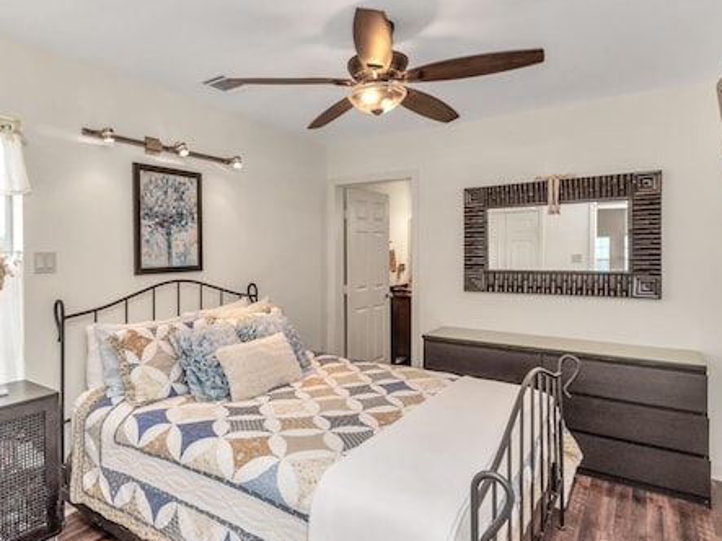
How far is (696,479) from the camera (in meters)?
3.03

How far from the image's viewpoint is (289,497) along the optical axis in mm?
1674

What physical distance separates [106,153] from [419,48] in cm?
186

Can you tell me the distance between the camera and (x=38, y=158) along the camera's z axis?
240 cm

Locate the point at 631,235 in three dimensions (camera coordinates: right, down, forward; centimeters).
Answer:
(178, -24, 355)

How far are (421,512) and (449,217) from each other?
3005 mm

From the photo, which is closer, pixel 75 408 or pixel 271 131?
pixel 75 408

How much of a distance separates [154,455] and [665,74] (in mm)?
3505

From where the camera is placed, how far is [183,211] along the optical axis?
3.21 metres

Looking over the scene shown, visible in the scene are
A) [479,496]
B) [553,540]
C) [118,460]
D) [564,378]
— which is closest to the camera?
[479,496]

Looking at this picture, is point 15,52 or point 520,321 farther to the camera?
point 520,321

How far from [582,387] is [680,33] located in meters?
2.03

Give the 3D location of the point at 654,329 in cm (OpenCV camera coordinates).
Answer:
(192, 39, 355)

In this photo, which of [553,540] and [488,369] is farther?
[488,369]

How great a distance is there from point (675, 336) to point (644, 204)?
88 cm

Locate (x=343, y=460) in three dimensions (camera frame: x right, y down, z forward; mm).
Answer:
(-72, 674, 1765)

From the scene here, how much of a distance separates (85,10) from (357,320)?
3609 millimetres

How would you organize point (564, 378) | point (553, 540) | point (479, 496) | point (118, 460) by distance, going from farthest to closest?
point (564, 378)
point (553, 540)
point (118, 460)
point (479, 496)

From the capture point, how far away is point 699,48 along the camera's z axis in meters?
2.76

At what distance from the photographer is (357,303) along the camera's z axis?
16.4 feet

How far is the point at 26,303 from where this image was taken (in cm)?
235

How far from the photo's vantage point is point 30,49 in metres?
2.34

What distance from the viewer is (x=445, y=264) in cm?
424
